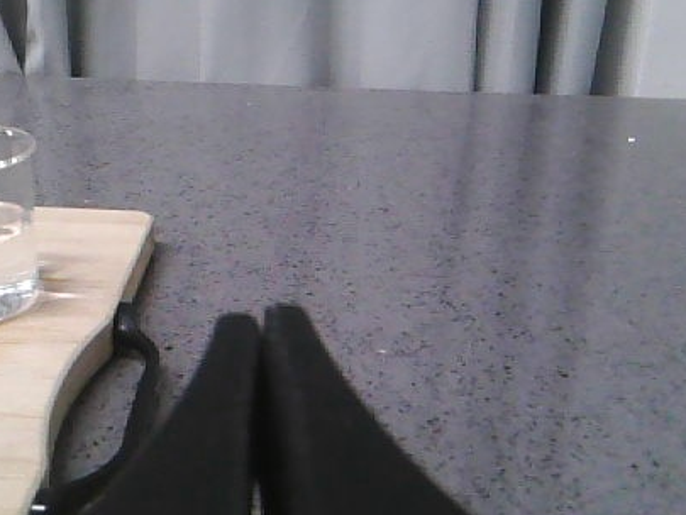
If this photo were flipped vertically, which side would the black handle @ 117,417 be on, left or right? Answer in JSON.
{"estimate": "left"}
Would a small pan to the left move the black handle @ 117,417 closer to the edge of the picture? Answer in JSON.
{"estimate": "no"}
